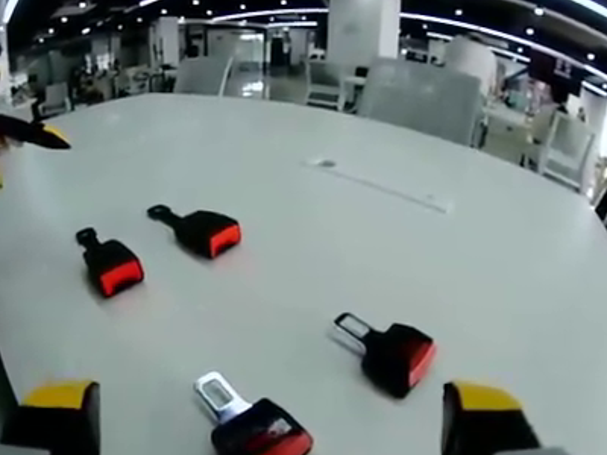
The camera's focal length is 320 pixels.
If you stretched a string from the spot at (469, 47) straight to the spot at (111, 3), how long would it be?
Roughly 618.7 cm
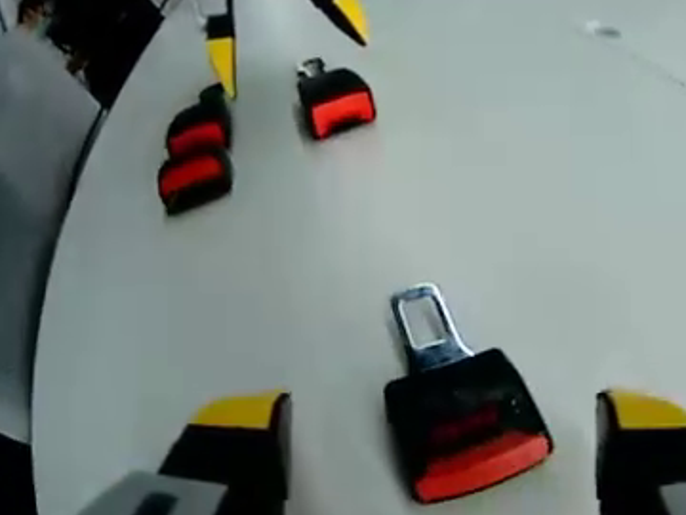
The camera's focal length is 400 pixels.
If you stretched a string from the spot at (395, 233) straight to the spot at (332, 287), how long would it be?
Roughly 4.4 cm
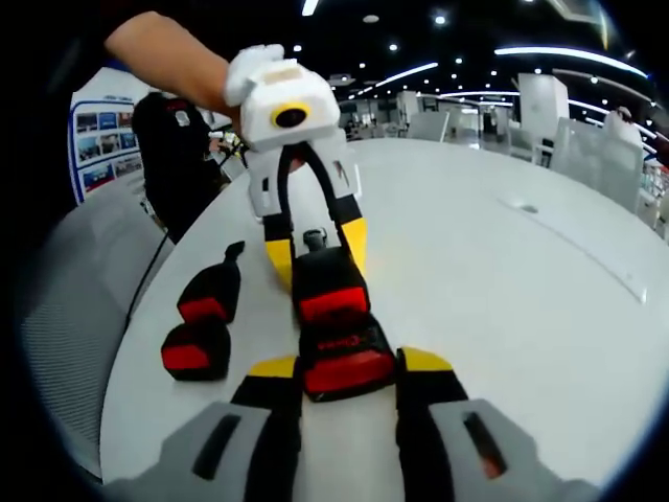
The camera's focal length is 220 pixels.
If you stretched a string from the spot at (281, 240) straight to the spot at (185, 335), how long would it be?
Roughly 10.6 cm
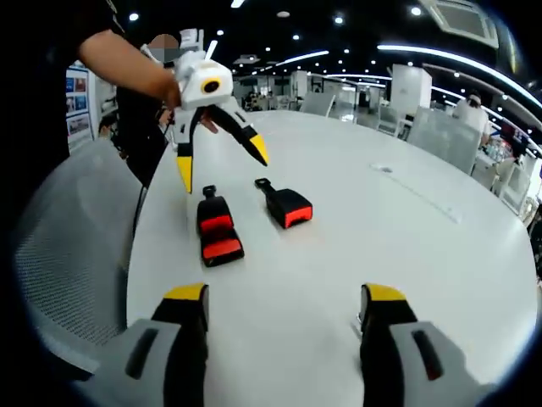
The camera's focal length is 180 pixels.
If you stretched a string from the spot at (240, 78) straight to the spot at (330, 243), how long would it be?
Roughly 664.4 cm
